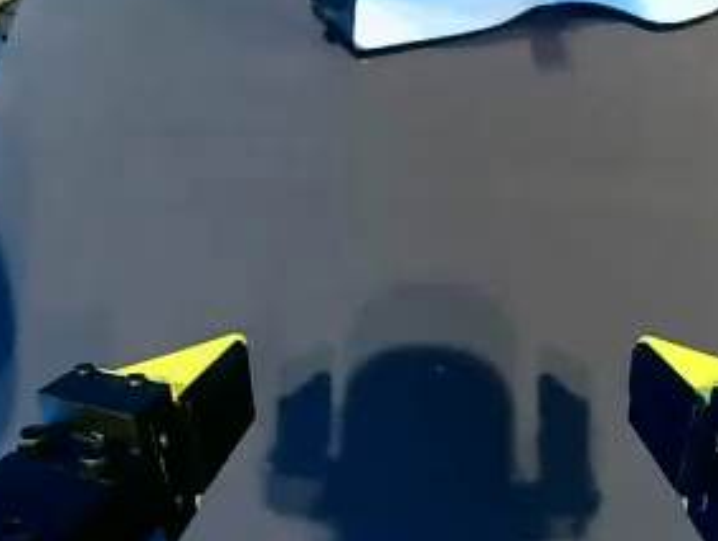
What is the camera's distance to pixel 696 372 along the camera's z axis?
81mm

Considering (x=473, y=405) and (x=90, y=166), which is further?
(x=90, y=166)

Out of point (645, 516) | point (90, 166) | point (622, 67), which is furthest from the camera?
point (90, 166)

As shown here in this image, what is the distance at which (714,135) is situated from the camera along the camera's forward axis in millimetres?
207

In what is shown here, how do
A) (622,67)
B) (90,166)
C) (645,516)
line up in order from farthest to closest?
(90,166), (622,67), (645,516)

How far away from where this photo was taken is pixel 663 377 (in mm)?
88

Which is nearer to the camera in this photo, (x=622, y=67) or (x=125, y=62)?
(x=622, y=67)

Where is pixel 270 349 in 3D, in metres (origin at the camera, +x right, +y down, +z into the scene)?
(-0.038, 0.035, 0.227)

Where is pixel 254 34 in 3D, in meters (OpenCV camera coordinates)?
(-0.056, -0.117, 0.250)

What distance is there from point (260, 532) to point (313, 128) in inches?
7.31

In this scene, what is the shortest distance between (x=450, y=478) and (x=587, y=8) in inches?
9.09

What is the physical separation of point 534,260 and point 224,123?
0.512ft

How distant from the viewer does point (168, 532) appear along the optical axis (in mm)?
78

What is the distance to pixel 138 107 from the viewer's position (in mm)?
254

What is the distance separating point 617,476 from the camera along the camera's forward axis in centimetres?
19.8

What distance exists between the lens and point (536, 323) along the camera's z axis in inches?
8.35

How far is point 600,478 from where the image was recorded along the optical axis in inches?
7.85

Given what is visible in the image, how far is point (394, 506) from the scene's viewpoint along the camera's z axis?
8.32 inches

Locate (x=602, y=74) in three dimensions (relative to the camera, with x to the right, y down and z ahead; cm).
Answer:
(11.4, -9.0, 22.0)

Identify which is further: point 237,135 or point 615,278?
point 237,135

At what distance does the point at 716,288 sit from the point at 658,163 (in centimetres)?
6.4

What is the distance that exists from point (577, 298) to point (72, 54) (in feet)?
0.989

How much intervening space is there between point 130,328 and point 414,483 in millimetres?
144
